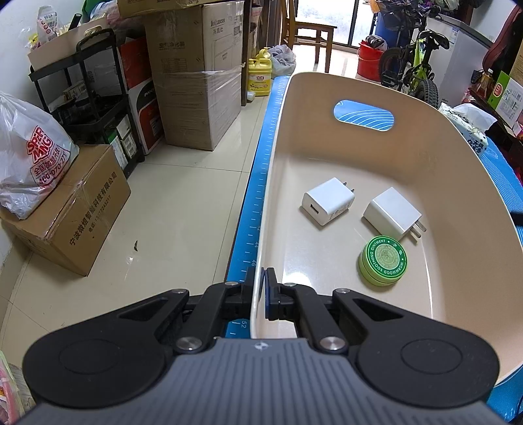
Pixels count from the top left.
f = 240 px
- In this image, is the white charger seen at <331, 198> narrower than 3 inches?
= Yep.
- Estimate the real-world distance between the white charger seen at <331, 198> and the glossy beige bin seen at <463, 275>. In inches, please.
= 6.5
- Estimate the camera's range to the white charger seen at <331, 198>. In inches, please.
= 9.5
